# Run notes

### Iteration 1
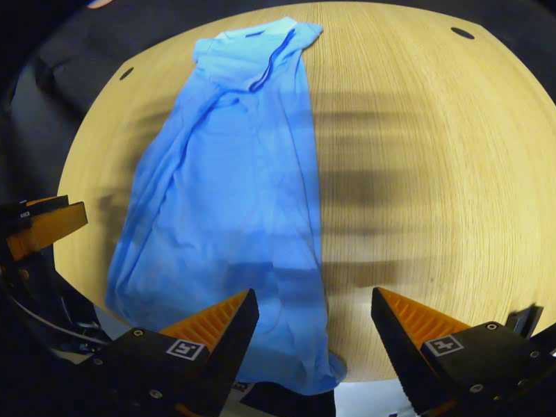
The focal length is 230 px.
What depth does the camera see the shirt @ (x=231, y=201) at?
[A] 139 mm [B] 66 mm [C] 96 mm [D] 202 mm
D
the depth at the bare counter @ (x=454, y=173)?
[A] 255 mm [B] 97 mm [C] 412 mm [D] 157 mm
D

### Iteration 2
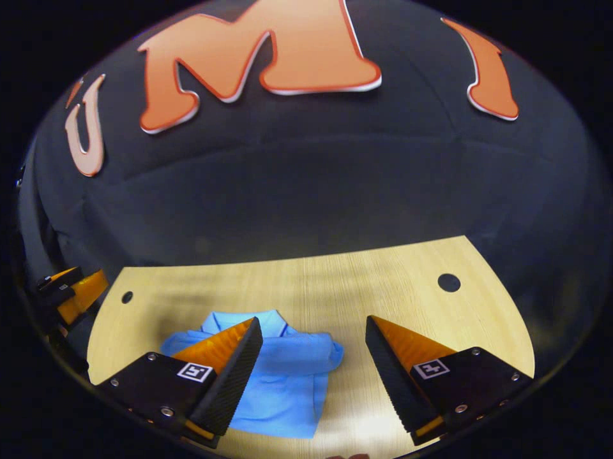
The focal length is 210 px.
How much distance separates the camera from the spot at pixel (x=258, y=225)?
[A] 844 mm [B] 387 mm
B
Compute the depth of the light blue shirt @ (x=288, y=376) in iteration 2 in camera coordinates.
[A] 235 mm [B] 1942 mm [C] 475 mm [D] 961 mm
A
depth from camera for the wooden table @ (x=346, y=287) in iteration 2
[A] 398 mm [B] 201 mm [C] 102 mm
A
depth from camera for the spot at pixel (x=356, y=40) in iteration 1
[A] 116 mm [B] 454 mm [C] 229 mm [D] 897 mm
C
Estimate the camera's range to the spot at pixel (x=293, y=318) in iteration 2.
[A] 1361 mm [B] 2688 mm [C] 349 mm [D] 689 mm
C
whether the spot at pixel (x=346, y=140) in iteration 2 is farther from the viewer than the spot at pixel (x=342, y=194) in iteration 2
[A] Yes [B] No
B
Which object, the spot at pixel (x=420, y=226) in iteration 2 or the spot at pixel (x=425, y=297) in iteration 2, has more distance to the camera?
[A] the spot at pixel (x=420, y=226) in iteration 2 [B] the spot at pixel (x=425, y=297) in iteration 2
A
